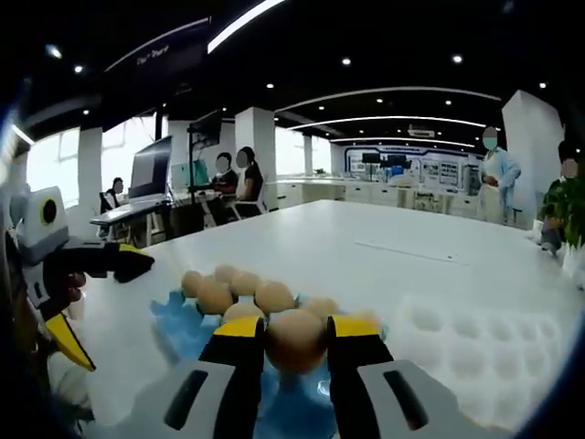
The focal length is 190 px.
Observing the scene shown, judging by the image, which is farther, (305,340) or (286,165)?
(286,165)

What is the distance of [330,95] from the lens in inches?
139.34

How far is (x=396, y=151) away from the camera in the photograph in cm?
595.0

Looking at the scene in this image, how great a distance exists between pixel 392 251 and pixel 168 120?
203.45 inches

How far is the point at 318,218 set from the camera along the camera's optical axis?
29.58 inches

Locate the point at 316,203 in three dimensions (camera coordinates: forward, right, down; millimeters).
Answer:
(1113, 122, -137)

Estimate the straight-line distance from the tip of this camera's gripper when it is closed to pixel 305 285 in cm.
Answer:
17.5

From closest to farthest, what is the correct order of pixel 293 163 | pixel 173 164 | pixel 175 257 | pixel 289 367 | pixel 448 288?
pixel 289 367, pixel 448 288, pixel 175 257, pixel 173 164, pixel 293 163

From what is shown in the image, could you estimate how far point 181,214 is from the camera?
70.31 inches

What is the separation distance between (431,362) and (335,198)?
3.586 meters

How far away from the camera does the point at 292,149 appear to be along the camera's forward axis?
18.979 feet

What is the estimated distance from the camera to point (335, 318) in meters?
0.102

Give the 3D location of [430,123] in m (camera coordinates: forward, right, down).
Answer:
(4.265, 4.219, -3.252)

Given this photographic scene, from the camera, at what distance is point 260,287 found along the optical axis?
20.4 centimetres

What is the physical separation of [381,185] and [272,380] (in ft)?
9.003

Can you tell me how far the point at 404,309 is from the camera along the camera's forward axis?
0.174 metres

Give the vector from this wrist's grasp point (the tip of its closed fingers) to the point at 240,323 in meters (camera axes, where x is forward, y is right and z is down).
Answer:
(-0.034, -0.041, -0.003)

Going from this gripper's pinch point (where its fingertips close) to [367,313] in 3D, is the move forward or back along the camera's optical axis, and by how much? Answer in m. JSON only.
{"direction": "forward", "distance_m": 0.022}

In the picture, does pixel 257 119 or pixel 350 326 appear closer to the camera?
pixel 350 326

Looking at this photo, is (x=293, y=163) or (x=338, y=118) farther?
(x=293, y=163)

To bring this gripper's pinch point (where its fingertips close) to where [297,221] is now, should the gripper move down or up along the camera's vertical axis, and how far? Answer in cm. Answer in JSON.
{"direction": "up", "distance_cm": 7.5}

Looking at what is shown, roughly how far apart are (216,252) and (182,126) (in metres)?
4.967

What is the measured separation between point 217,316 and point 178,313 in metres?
0.060

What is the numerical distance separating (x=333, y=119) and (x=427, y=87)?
3.267 metres

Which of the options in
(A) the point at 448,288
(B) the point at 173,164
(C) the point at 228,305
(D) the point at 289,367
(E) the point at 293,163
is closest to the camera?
(D) the point at 289,367

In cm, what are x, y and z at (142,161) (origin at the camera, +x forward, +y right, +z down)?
(61.9, -68.2, -29.2)

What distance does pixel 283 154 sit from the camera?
222.42 inches
